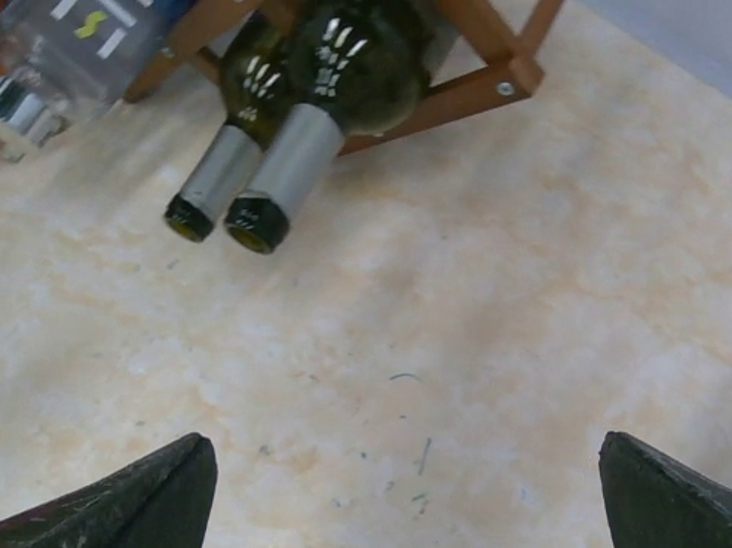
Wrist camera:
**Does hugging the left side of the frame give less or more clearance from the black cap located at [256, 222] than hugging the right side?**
Less.

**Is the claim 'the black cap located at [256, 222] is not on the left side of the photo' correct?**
No.

